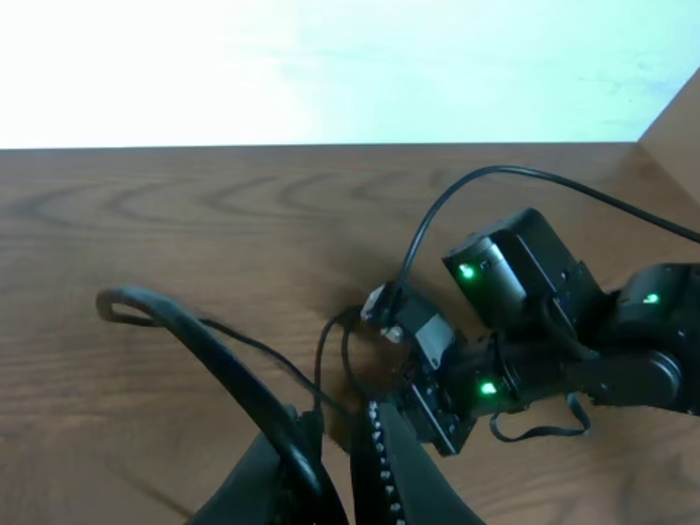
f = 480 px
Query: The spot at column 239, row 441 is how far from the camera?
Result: 41.1 cm
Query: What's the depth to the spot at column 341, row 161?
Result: 69.6 cm
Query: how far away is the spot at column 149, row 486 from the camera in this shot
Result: 36.9 cm
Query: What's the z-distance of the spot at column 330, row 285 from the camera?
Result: 54.7 cm
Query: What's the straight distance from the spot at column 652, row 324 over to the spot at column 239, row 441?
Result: 32.6 cm
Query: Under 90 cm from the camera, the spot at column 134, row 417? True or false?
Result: true
